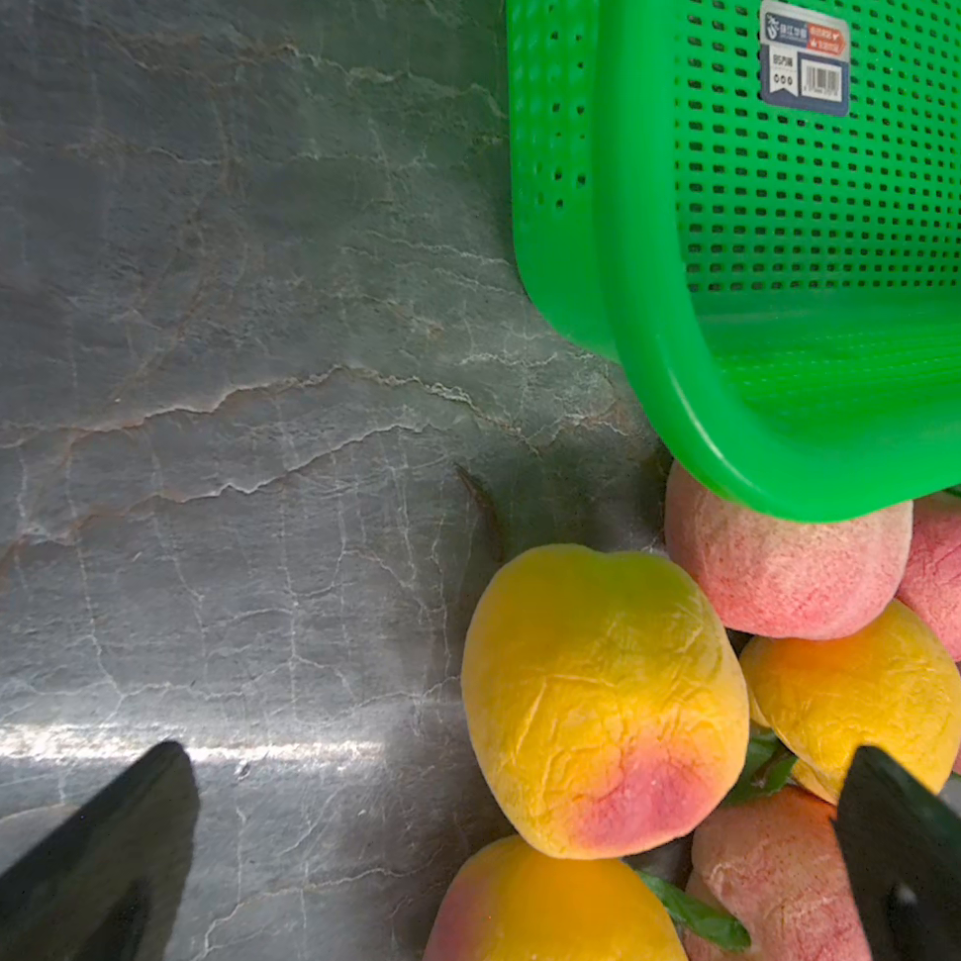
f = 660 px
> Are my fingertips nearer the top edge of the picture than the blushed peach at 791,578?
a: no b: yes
a
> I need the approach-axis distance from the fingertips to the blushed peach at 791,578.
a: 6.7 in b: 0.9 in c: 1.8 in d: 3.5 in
d
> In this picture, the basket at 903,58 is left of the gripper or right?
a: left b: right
b
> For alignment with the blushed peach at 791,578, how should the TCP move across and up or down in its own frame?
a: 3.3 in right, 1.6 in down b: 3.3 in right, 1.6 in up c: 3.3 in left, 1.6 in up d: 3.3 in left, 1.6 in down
a
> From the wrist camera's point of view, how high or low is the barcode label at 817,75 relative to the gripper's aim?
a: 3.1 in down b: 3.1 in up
b
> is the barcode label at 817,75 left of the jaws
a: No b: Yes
a
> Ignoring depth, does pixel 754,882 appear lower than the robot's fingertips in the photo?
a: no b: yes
b
